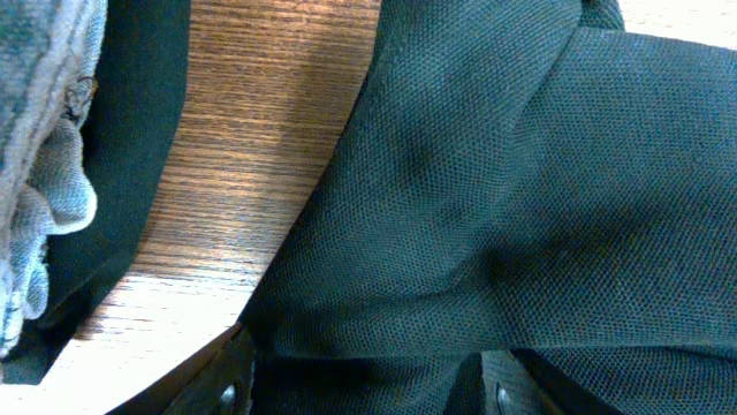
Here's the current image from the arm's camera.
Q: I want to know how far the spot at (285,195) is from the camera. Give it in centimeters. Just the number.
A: 10.0
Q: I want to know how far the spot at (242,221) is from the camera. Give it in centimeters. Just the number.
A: 10.1
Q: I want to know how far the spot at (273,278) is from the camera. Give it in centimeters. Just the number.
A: 9.0
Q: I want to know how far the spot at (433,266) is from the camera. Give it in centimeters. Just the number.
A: 9.1
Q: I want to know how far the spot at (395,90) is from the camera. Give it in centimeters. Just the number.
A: 8.4
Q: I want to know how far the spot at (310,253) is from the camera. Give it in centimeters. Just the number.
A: 8.8
